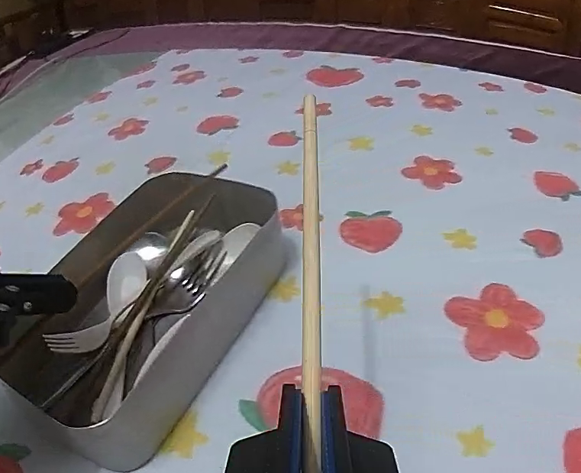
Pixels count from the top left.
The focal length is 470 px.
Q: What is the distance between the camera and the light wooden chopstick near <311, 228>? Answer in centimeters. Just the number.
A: 15.9
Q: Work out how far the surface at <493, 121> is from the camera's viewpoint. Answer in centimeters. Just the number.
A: 50.7
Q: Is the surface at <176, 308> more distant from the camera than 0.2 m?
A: yep
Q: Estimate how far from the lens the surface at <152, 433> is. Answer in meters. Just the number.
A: 0.233
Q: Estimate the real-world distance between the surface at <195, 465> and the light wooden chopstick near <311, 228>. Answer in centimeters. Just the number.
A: 16.0
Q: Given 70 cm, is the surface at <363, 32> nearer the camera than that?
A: nope
